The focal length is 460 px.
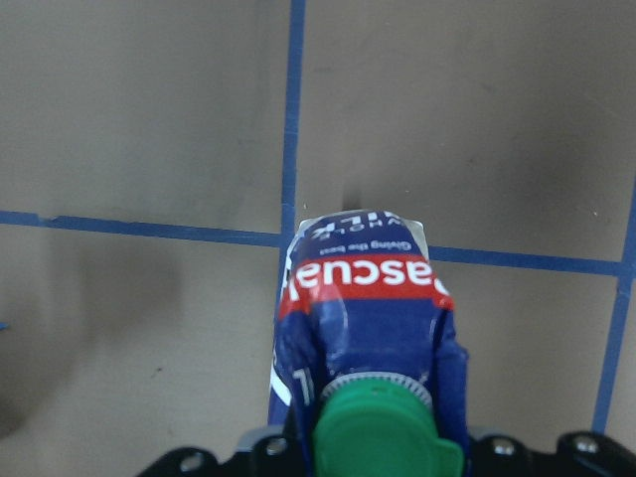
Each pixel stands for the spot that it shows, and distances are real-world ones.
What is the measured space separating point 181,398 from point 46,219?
17.2cm

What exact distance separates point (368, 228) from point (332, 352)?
4.7 centimetres

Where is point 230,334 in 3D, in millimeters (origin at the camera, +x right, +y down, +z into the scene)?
(-68, 72, 350)

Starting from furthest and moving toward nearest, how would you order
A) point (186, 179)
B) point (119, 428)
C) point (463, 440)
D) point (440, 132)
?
point (119, 428) → point (186, 179) → point (440, 132) → point (463, 440)

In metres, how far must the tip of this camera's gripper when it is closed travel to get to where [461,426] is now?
0.047

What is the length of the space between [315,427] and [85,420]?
0.338 m

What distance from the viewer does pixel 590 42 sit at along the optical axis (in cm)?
29.7

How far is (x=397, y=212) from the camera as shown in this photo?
32.4 centimetres

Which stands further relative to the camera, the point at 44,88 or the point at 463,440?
the point at 44,88

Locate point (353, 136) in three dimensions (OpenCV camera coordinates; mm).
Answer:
(23, -70, 319)

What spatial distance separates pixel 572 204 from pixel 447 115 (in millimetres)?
104

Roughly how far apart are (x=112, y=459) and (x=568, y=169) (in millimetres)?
410

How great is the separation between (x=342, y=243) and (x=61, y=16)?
30.8cm

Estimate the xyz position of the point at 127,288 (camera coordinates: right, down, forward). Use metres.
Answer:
(-0.146, 0.038, 0.351)

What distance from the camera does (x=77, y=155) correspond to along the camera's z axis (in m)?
0.339

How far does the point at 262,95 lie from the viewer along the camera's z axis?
320mm

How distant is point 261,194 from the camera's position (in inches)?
13.03

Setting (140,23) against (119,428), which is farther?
(119,428)

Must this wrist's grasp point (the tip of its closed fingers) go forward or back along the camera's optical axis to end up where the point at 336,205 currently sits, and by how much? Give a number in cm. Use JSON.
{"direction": "forward", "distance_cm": 16.7}

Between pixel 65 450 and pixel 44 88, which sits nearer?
pixel 44 88

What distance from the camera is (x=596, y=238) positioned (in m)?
0.315

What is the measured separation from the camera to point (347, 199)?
1.070 feet

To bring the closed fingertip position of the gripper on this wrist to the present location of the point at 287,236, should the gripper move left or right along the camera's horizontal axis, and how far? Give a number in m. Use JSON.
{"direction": "left", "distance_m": 0.035}

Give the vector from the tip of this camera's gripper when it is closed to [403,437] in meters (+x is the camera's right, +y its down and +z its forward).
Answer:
(0.007, -0.014, -0.058)

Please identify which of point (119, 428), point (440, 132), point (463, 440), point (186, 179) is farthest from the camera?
point (119, 428)

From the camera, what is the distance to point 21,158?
34.3 cm

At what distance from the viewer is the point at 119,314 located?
1.165 ft
